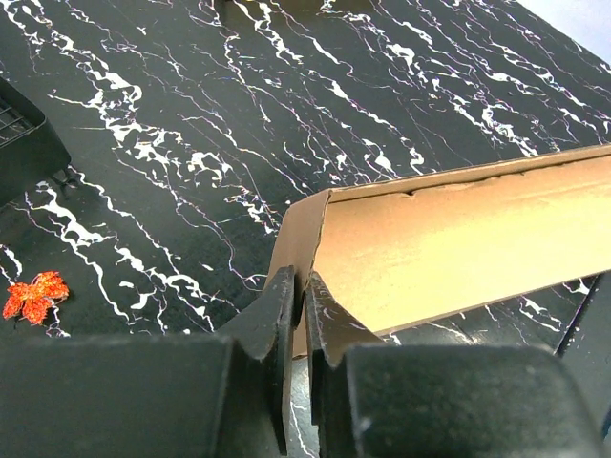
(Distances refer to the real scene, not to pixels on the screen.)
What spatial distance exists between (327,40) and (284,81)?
9.9cm

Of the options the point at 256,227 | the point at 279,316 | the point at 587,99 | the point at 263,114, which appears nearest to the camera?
the point at 279,316

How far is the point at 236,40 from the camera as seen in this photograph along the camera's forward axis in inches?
17.94

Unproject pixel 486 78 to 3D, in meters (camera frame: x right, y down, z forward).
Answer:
(0.245, -0.210, 0.503)

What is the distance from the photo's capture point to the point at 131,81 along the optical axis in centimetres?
40.5

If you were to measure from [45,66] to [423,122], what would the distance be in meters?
0.428

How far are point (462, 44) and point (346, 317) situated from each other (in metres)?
0.564

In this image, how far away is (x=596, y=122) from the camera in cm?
50.4

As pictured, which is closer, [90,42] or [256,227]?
[256,227]

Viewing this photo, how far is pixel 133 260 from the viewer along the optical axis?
327mm

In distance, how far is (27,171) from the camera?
0.303 meters

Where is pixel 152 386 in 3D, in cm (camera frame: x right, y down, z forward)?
(-1.3, 1.3, 3.1)

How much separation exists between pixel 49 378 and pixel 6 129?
1.433 feet

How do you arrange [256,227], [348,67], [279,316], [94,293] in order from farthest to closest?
1. [348,67]
2. [256,227]
3. [94,293]
4. [279,316]

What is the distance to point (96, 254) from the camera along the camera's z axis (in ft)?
1.063

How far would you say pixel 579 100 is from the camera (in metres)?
0.517

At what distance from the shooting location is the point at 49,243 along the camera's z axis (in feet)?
1.052

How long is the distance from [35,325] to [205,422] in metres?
0.340

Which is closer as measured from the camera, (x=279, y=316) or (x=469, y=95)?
(x=279, y=316)

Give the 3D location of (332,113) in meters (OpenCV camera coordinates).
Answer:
(0.030, -0.139, 0.433)

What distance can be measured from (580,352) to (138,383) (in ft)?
1.459

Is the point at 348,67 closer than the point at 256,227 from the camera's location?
No

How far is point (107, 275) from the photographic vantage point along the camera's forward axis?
1.045 feet
